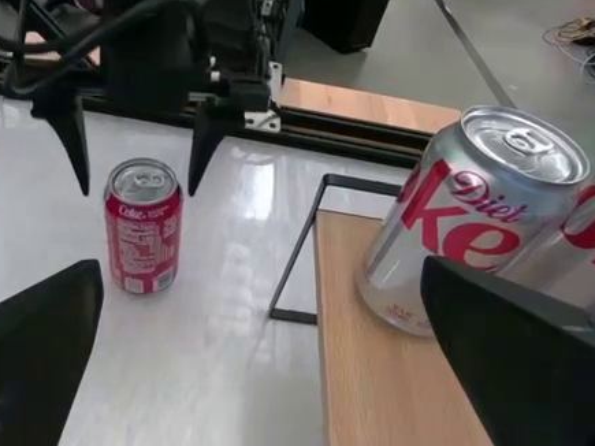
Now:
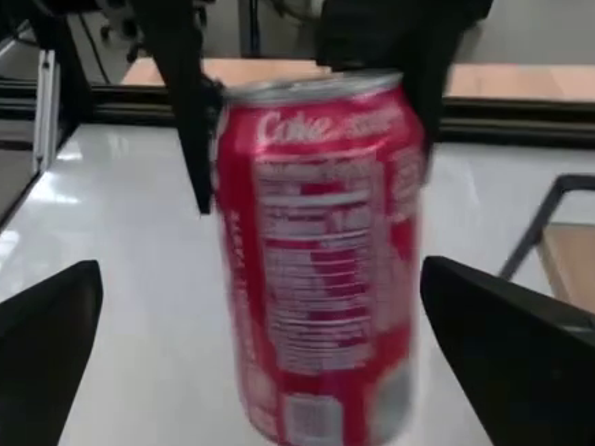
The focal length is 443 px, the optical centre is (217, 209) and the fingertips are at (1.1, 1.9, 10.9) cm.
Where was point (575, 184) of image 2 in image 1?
[334, 181]
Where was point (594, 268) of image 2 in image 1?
[339, 242]
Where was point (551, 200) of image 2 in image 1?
[320, 191]
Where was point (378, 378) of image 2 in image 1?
[157, 275]
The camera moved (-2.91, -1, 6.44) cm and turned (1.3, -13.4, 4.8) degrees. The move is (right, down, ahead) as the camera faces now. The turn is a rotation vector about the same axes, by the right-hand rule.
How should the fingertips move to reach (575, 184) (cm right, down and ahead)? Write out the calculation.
In image 1: (334, 181)
Lens distortion: small
Without the rotation = (334, 181) rotated by (-1.3, 13.4, -4.8) degrees = (451, 174)
Disparity in x = 451 − 575 = -124 px
Pixels from centre = 451 − 217 = 234 px
Depth = (focal length × move right − pixels from centre × move ahead) / disparity = (443 × (-2.91) − 234 × 6.44) / (-124) = (-1289.13 − 1506.96) / (-124) = -2796.09 / (-124) = 22.5 cm
Right of the camera ≈ 18.5 cm
Down from the camera ≈ -1.3 cm
Offset = (right, down, depth) − fingertips = (18.5, -1.3, 22.5) − (1.1, 1.9, 10.9) = (17.4, -3.2, 11.6) cm
Between the fingers? no
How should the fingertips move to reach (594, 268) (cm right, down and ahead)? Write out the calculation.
In image 1: (339, 242)
Lens distortion: small
Without the rotation = (339, 242) rotated by (-1.3, 13.4, -4.8) degrees = (464, 240)
Disparity in x = 464 − 594 = -130 px
Pixels from centre = 464 − 217 = 247 px
Depth = (focal length × move right − pixels from centre × move ahead) / disparity = (443 × (-2.91) − 247 × 6.44) / (-130) = (-1289.13 − 1590.68) / (-130) = -2879.81 / (-130) = 22.2 cm
Right of the camera ≈ 19.2 cm
Down from the camera ≈ 3.0 cm
Offset = (right, down, depth) − fingertips = (19.2, 3.0, 22.2) − (1.1, 1.9, 10.9) = (18.1, 1.1, 11.3) cm
Between the fingers? no
